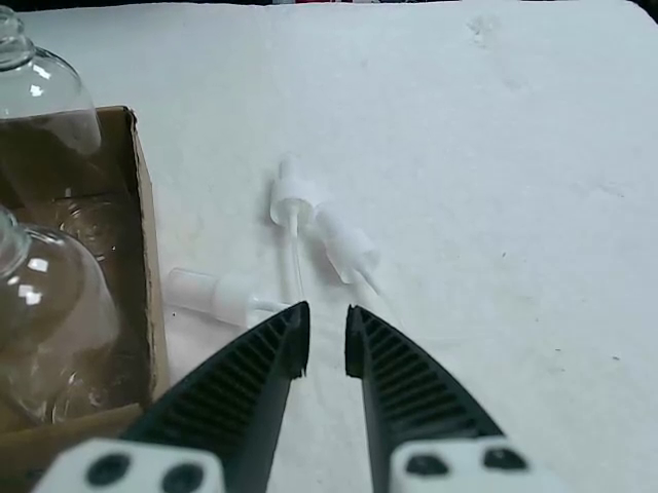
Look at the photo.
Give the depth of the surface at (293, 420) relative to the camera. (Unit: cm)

19.8 cm from the camera.

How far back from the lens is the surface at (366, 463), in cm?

Close to 19.0 cm.

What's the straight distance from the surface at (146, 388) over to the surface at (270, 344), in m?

I'd say 0.108 m.

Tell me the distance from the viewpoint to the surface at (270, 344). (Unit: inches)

4.6 in or so.

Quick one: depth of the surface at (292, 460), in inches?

About 7.5 in from the camera.

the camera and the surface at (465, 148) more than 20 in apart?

no

